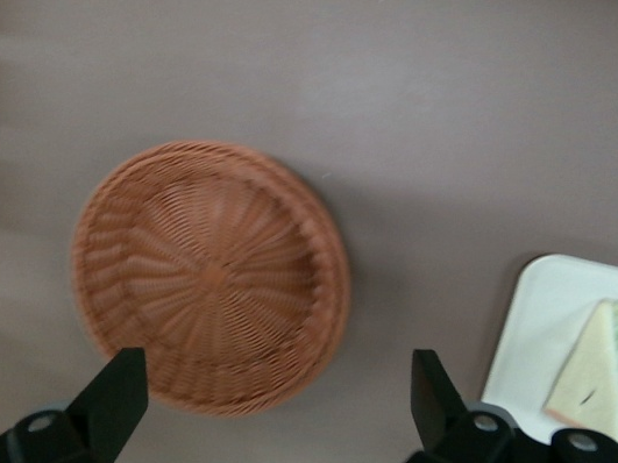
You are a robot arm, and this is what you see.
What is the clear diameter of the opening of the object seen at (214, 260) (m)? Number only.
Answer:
0.275
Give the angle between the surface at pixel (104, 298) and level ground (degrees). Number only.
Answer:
58
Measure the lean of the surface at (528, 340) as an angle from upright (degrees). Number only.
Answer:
90
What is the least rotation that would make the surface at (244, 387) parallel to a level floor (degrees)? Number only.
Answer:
53
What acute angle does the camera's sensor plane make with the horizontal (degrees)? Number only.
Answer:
14
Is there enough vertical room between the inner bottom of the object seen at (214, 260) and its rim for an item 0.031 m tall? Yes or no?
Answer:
yes
